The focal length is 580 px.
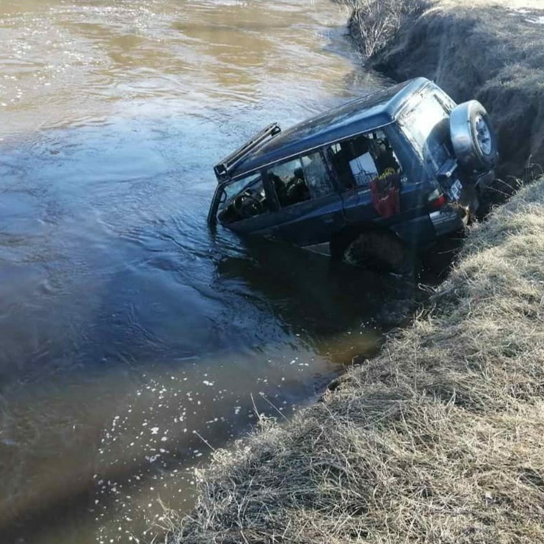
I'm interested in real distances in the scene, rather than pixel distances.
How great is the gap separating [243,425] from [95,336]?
2337 millimetres

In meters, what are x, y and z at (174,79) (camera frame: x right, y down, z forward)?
(-3.00, -5.94, 17.83)

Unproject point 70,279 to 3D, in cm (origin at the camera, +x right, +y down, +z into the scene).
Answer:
(-276, 11, 795)

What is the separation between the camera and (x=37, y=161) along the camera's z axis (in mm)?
11836

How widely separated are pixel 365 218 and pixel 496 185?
2.40 metres

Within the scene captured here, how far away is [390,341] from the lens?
5.89 m

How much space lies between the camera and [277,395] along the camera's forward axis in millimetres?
5809

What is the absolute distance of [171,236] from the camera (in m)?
9.22

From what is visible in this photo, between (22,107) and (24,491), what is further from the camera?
(22,107)

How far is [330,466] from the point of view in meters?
3.43

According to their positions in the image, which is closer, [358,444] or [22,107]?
[358,444]

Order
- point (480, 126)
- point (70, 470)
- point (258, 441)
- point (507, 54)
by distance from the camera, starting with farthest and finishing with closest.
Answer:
point (507, 54)
point (480, 126)
point (70, 470)
point (258, 441)

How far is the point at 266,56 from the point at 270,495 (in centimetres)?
1962

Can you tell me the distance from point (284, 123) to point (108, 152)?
4.32 m

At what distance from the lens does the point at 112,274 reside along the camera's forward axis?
8102 mm

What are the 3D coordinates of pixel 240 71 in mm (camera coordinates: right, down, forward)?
(-1017, -6555, 18922)

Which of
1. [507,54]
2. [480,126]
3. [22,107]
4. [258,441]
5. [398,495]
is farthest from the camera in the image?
[22,107]

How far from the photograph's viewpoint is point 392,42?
19.7 metres

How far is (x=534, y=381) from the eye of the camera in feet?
12.4

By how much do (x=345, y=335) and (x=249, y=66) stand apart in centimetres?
1511

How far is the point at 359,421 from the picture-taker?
3793 mm

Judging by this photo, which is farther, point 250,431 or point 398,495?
point 250,431

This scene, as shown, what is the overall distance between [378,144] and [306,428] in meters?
3.77
